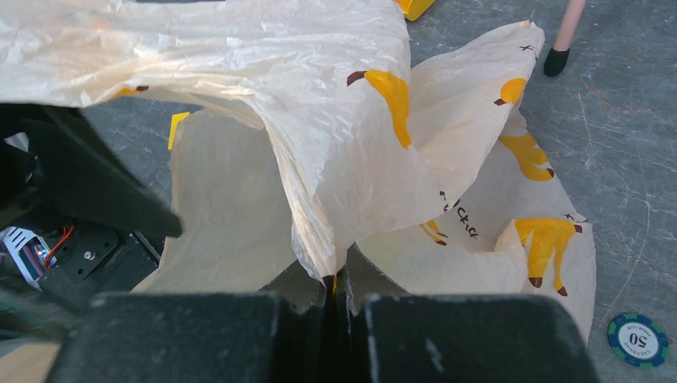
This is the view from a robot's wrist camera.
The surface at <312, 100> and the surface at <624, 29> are 437 millimeters apart.
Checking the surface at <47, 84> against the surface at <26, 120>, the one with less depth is the surface at <47, 84>.
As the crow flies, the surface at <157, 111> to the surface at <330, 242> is 454 millimeters.
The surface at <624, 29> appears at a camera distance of 367 millimeters.
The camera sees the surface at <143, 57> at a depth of 119 millimeters.
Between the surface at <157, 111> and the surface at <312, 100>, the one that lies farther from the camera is the surface at <157, 111>.
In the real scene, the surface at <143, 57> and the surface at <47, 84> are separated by 36 millimeters, point to point.
